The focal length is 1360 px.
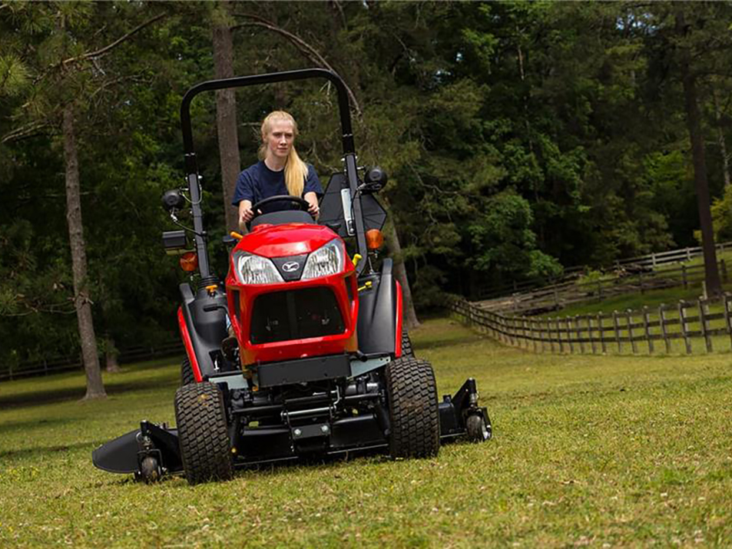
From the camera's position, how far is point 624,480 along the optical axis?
300 inches

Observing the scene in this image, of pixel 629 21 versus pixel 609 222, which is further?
pixel 609 222

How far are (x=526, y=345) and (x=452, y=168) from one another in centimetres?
1225

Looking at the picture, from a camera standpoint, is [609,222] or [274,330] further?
[609,222]

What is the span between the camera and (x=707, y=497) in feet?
22.3

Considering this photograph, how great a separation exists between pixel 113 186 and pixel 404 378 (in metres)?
35.1

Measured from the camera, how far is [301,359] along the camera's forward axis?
955 centimetres

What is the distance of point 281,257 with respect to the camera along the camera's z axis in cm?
933

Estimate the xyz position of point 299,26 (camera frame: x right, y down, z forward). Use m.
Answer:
(-2.20, -8.24, 45.15)

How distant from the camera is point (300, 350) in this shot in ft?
31.3

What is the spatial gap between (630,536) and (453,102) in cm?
4398

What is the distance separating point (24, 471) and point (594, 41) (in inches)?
1537

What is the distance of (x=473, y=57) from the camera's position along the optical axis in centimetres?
6060

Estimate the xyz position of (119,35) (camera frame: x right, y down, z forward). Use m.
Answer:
(-5.15, -4.99, 28.40)

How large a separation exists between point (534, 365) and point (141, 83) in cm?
1342

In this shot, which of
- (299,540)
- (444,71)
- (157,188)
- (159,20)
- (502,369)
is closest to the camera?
(299,540)

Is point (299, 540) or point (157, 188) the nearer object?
point (299, 540)

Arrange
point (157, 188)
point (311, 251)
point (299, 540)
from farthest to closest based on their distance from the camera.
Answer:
1. point (157, 188)
2. point (311, 251)
3. point (299, 540)

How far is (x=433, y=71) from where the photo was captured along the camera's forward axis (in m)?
52.7

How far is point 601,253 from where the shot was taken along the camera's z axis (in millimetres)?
73525

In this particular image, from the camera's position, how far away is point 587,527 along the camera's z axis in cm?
631

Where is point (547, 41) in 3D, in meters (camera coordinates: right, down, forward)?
(8.70, -11.18, 65.27)

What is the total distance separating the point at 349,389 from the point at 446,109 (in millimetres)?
40148
